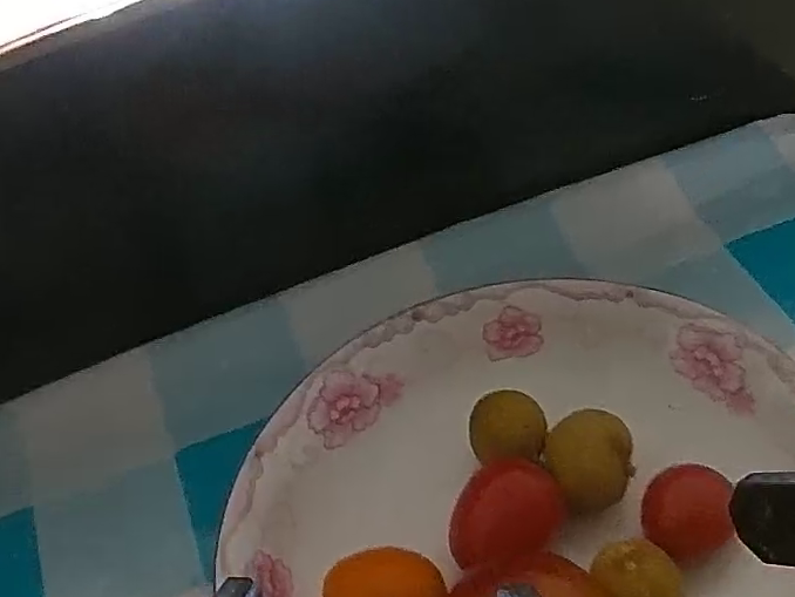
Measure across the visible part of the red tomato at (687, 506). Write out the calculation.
Actual size ≈ 2.8 cm
Endpoints: (687, 463), (687, 563)
Apparent size = 563 - 463 = 100 px
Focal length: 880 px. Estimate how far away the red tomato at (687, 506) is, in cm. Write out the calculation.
Distance = focal length × actual size / apparent size = 880 × 2.8 / 100 = 24.6 cm
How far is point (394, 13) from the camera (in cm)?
26.4
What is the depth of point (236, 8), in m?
0.243
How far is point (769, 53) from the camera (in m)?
0.332
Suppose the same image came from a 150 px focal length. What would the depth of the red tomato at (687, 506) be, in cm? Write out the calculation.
Distance = focal length × actual size / apparent size = 150 × 2.8 / 100 = 4.2 cm
